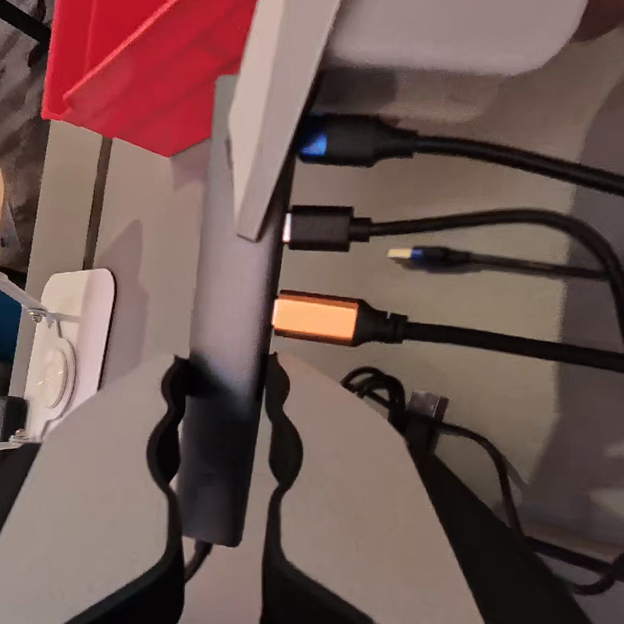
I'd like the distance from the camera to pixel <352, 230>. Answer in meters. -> 0.119 meters
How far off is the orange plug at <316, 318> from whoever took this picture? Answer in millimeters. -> 121 millimeters
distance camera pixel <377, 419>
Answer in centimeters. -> 10.2 centimeters
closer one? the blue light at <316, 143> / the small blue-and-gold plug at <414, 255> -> the blue light
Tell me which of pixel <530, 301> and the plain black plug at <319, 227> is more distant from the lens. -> pixel <530, 301>
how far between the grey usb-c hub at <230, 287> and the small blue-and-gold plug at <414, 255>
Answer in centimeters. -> 14.5 centimeters
